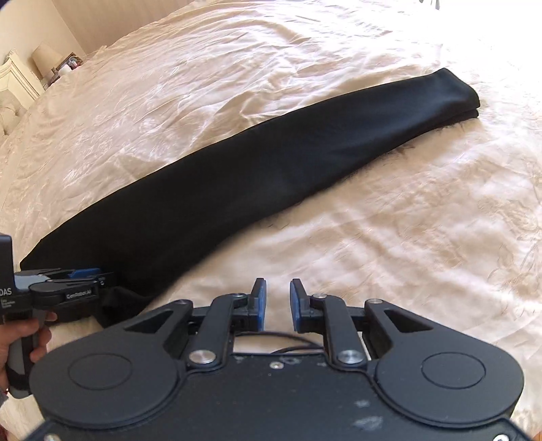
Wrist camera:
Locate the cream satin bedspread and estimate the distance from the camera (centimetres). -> <389, 254>, 21.5 cm
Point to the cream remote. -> I can't spot any cream remote.
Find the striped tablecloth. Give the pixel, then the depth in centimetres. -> I don't see any striped tablecloth in this image.
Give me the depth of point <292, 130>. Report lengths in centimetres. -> Somewhere near 30.2 cm.
